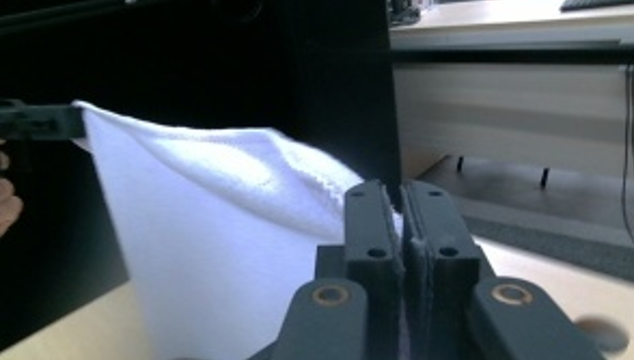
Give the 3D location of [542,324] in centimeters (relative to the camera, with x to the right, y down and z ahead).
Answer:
(3.0, 1.9, 6.0)

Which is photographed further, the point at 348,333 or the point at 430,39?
the point at 430,39

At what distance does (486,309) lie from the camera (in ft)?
0.211

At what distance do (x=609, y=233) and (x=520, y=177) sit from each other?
0.530m

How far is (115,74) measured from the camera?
1369 millimetres

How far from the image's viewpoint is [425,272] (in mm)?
78

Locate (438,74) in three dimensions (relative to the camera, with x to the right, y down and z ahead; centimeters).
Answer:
(45.6, -39.3, 172.7)

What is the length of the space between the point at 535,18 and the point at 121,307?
1.347 m

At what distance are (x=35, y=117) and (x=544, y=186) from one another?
6.429ft

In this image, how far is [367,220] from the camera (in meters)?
0.091

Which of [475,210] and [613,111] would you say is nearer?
[613,111]

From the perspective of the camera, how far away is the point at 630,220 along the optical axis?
157.2 centimetres

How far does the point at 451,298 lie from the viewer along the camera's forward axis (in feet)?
0.248

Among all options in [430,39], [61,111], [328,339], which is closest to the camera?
[328,339]

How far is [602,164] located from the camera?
1422 mm

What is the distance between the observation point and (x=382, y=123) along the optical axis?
155.8 cm

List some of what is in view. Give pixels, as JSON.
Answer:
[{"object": "towel", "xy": [208, 233]}]

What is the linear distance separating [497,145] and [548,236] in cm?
37.5
